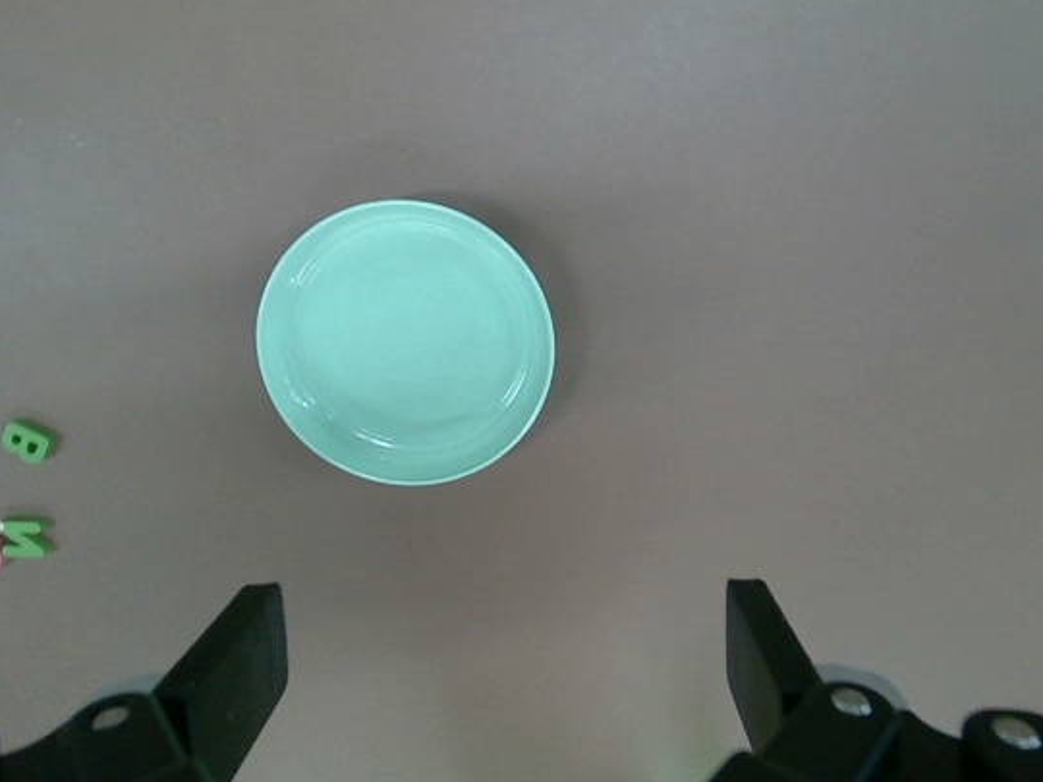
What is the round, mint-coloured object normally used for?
Serving or eating food
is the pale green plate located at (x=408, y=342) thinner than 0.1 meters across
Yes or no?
No.
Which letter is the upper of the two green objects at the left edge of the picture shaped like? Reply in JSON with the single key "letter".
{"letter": "B"}
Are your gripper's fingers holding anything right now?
No, nothing is between them.
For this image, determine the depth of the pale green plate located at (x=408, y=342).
0.519 meters.
